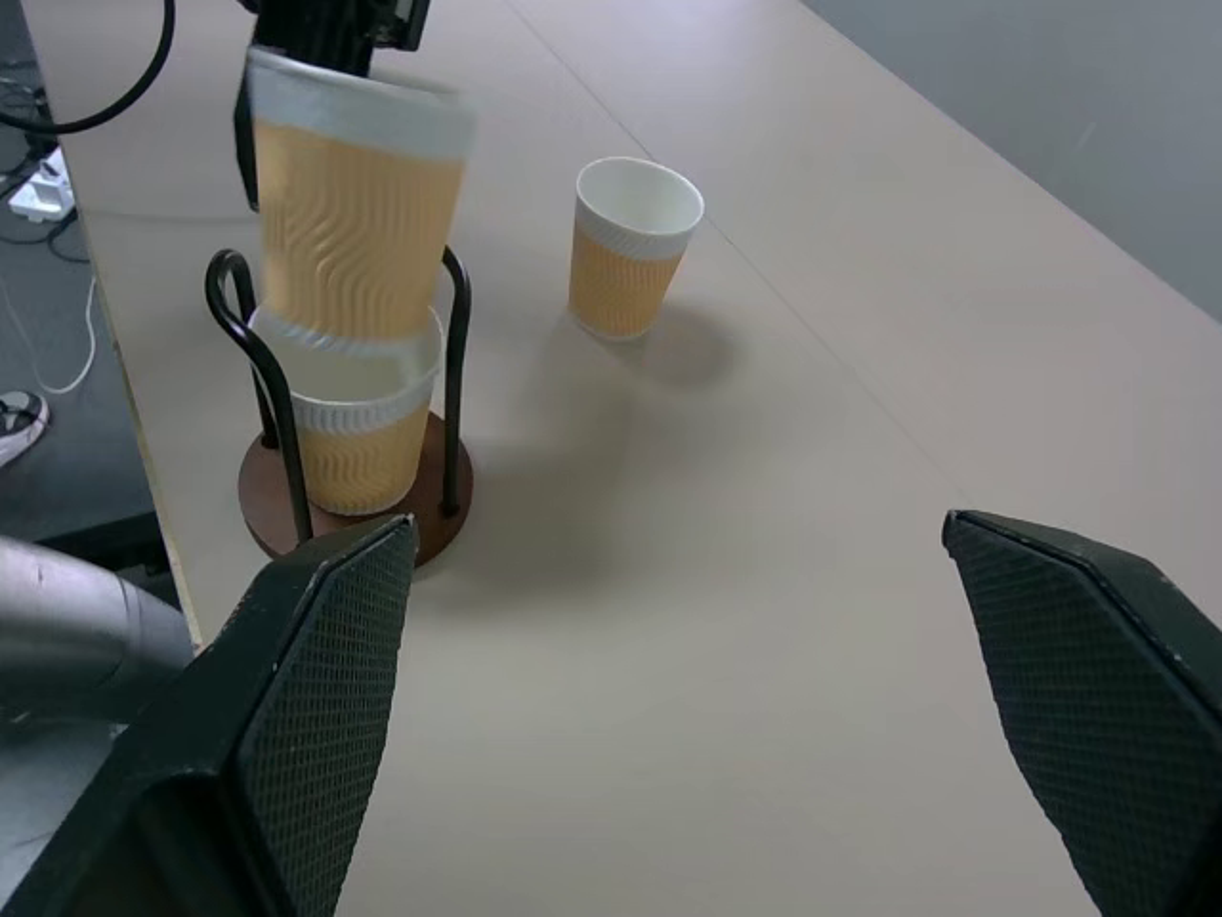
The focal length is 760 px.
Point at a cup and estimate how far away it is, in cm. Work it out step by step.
Pixel: (638, 209)
Endpoints: (629, 338), (643, 161)
Size in the image = √((643 - 629)² + (338 - 161)²) = 178 px
Actual size ≈ 10.2 cm
Depth = focal length × actual size / size in the image = 760 × 10.2 / 178 = 43.6 cm
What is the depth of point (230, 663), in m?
0.06
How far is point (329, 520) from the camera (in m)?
0.33
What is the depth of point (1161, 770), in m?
0.06
